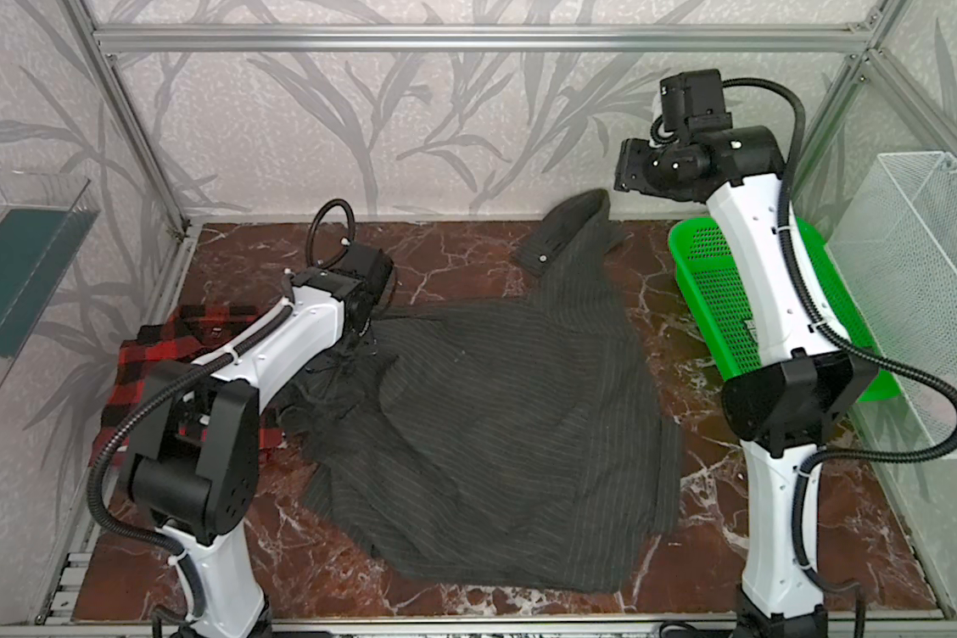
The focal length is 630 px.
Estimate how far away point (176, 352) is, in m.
0.950
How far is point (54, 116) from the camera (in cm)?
91.9
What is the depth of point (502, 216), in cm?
127.6
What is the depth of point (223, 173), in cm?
120.5
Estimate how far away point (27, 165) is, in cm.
85.8
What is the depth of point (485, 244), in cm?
121.4
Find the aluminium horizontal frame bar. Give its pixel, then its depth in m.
(113, 43), 0.967 m
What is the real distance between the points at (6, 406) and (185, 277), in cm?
40.5
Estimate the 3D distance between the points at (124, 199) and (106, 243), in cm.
10.1
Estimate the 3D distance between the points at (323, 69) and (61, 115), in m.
0.398
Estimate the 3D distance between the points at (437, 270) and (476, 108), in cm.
30.1
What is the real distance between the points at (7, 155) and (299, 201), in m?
0.519
